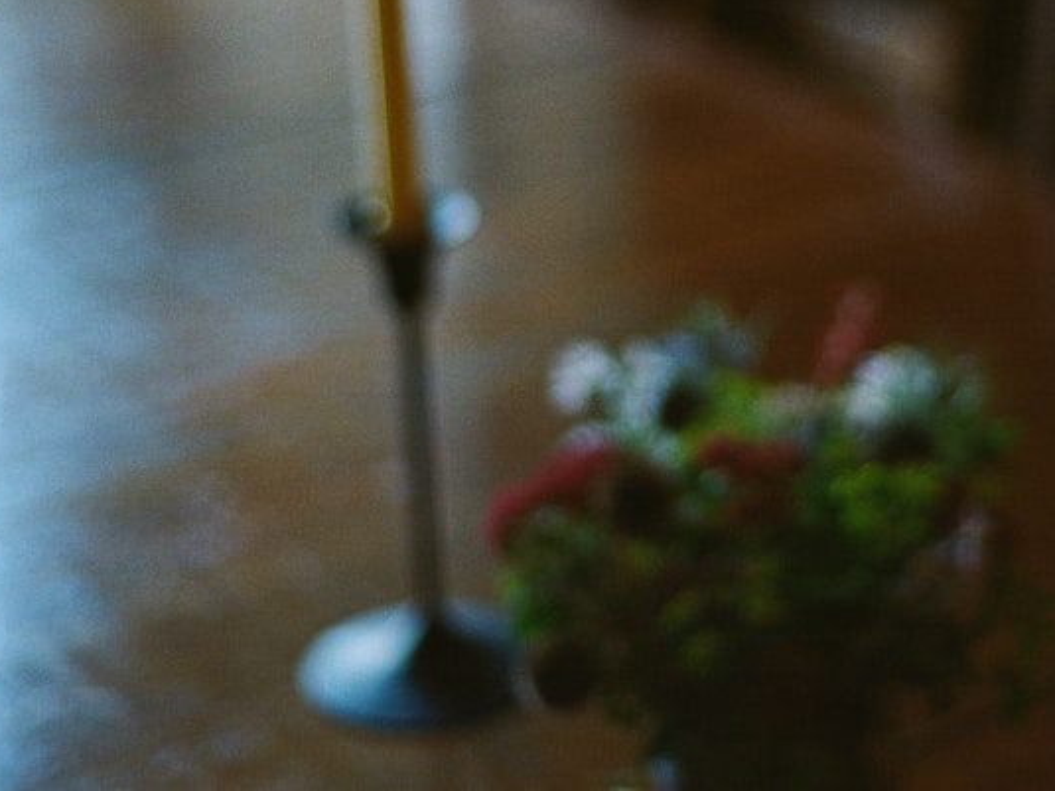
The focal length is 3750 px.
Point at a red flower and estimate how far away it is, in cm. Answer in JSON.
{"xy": [549, 488], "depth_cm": 126.0}
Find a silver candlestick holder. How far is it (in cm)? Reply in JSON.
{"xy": [424, 626], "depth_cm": 151.5}
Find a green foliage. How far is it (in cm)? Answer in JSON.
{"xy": [758, 541], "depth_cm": 123.8}
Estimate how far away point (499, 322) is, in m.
1.85
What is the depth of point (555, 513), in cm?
126.5
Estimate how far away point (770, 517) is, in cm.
124.9
